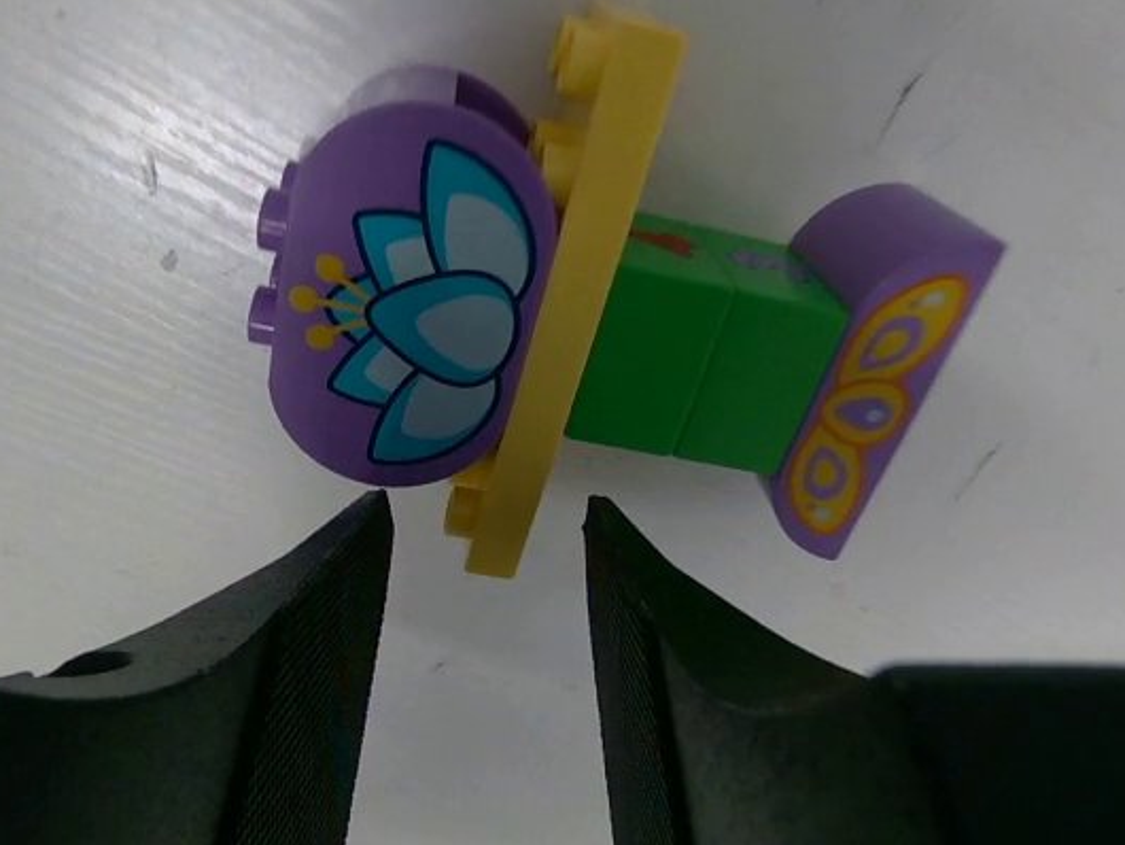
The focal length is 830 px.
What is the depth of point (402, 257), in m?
0.122
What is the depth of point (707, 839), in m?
0.061
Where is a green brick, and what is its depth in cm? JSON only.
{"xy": [669, 300], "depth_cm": 12.7}
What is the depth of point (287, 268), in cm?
12.3
